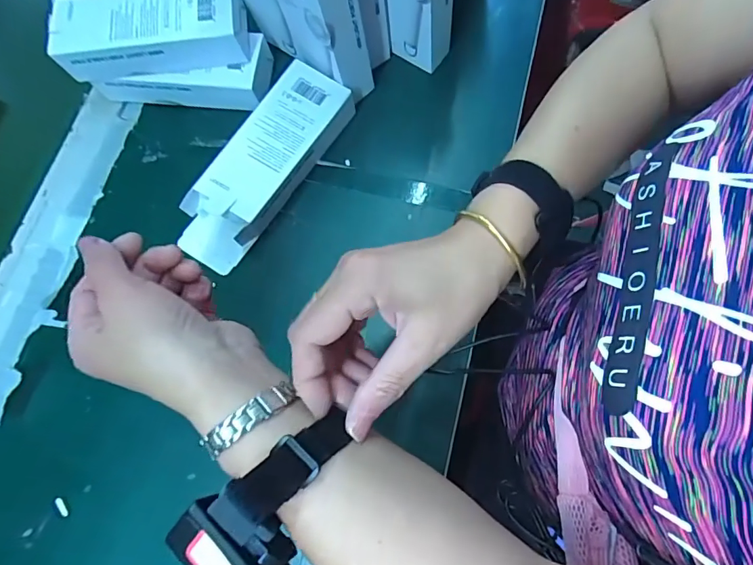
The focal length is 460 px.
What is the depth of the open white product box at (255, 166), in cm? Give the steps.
Edges: (331, 79), (190, 258)
Actual size: about 21.8 cm
Apparent size = sqrt((331 - 190)^2 + (258 - 79)^2) = 228 px
Distance from the camera = focal length * actual size / apparent size = 460 * 21.8 / 228 = 44.0 cm
